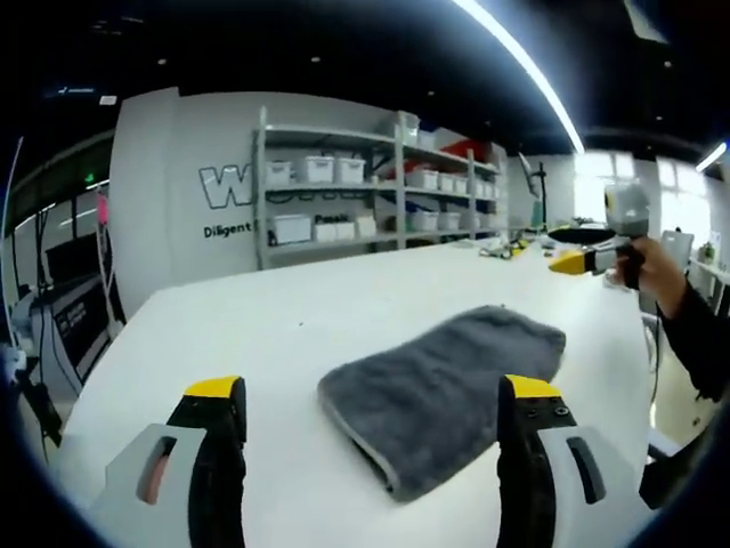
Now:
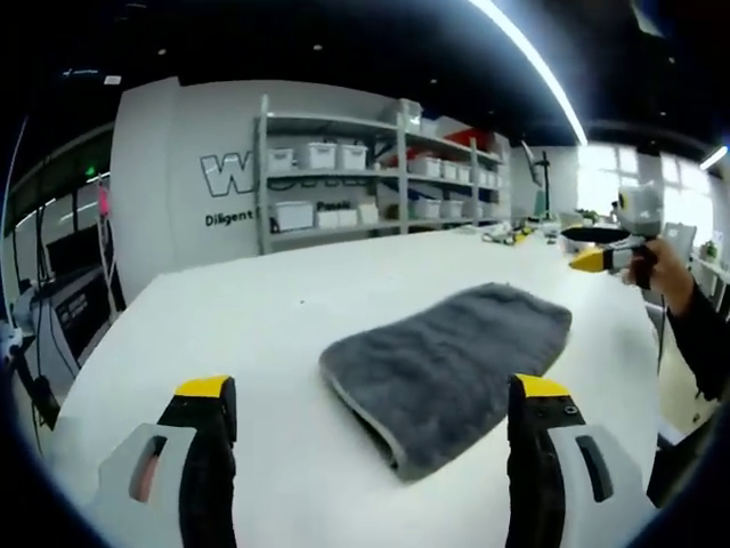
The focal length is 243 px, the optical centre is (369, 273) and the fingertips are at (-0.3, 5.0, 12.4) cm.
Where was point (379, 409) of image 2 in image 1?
[375, 438]
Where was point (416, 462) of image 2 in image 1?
[409, 487]
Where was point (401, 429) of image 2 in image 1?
[395, 458]
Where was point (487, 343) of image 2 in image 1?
[481, 368]
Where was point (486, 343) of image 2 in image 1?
[480, 368]
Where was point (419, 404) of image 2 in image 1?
[412, 434]
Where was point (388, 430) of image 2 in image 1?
[384, 458]
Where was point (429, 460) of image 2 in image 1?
[421, 484]
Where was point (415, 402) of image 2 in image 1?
[409, 431]
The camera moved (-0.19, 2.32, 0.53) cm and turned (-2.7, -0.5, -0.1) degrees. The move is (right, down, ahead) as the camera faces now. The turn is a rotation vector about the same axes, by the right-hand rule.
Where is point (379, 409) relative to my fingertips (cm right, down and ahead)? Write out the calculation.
In image 1: (375, 438)
Lens distortion: too large to triangulate
Estimated depth ≈ 17.4 cm
Right of the camera ≈ 0.8 cm
Down from the camera ≈ 11.0 cm
Offset = (right, down, depth) - fingertips = (0.8, 11.0, 17.4) - (-0.3, 5.0, 12.4) = (1.1, 6.0, 5.0) cm
Would closing now pinch that exact spot? no
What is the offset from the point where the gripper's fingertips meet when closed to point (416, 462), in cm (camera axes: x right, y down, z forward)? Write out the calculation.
In image 1: (409, 487)
Lens distortion: too large to triangulate
Estimated depth ≈ 13.1 cm
Right of the camera ≈ 3.4 cm
Down from the camera ≈ 13.5 cm
Offset = (right, down, depth) - fingertips = (3.4, 13.5, 13.1) - (-0.3, 5.0, 12.4) = (3.7, 8.5, 0.7) cm
Would closing now pinch that exact spot? no
